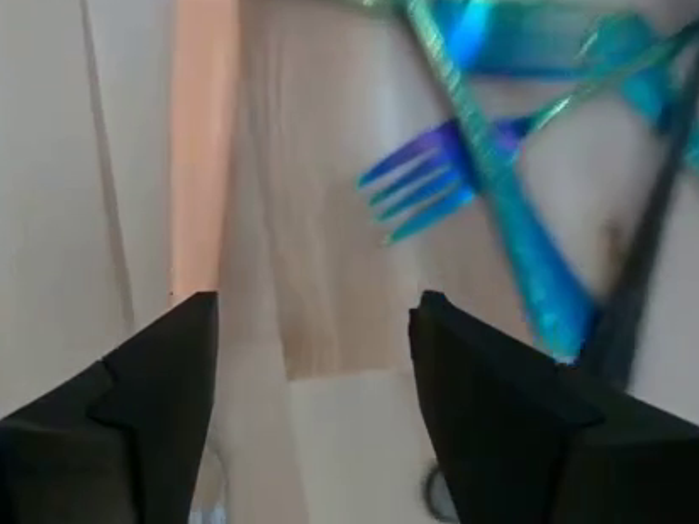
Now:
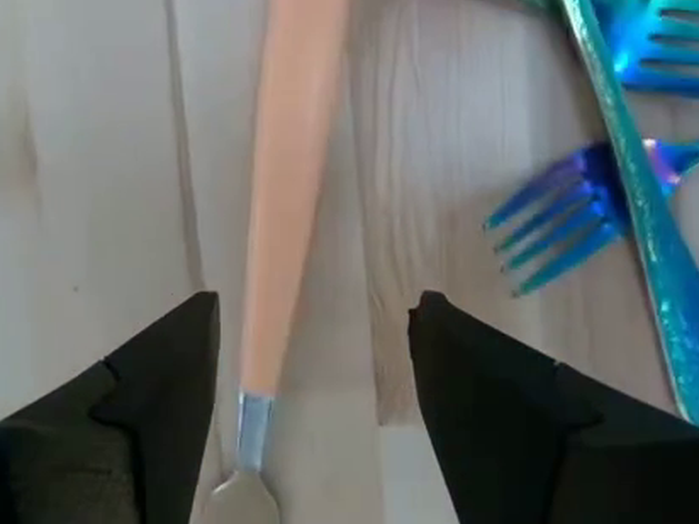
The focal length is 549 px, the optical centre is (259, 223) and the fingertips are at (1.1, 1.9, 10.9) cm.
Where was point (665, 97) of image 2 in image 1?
[498, 78]
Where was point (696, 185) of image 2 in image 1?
[533, 149]
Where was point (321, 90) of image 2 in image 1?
[224, 95]
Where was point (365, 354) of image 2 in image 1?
[271, 315]
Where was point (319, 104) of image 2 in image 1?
[223, 107]
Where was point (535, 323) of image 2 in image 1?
[411, 270]
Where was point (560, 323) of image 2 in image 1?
[433, 269]
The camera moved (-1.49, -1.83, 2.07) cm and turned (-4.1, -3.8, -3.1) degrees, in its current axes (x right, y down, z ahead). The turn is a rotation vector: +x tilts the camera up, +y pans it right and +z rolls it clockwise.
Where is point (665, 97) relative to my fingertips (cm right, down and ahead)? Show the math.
Same point in image 1: (498, 78)
Lens distortion: small
With the camera's turn undone = (498, 78) rotated by (4.1, 3.8, 3.1) degrees = (558, 45)
Parallax in x = 558 - 665 = -107 px
Pixels from centre = 558 - 259 = 299 px
Depth = (focal length * move right - pixels from centre * move ahead) / parallax = (549 * (-1.49) - 299 * 2.07) / (-107) = (-818.01 - 618.93) / (-107) = -1436.94 / (-107) = 13.4 cm
Right of the camera = (x - centre x) * depth / focal length = (665 - 259) * 13.4 / 549 = 9.9 cm
Down from the camera = (y - centre y) * depth / focal length = (97 - 223) * 13.4 / 549 = -3.1 cm
Offset = (right, down, depth) - fingertips = (9.9, -3.1, 13.4) - (1.1, 1.9, 10.9) = (8.8, -5.0, 2.5) cm
If I closed now, would that point be between the fingertips? no
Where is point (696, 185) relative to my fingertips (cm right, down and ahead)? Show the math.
Same point in image 1: (533, 149)
Lens distortion: small
With the camera's turn undone = (533, 149) rotated by (4.1, 3.8, 3.1) degrees = (589, 122)
Parallax in x = 589 - 696 = -107 px
Pixels from centre = 589 - 259 = 330 px
Depth = (focal length * move right - pixels from centre * move ahead) / parallax = (549 * (-1.49) - 330 * 2.07) / (-107) = (-818.01 - 683.1) / (-107) = -1501.11 / (-107) = 14.0 cm
Right of the camera ≈ 11.3 cm
Down from the camera ≈ -1.0 cm
Offset = (right, down, depth) - fingertips = (11.3, -1.0, 14.0) - (1.1, 1.9, 10.9) = (10.2, -2.9, 3.1) cm
If I closed now, would that point be between the fingertips? no
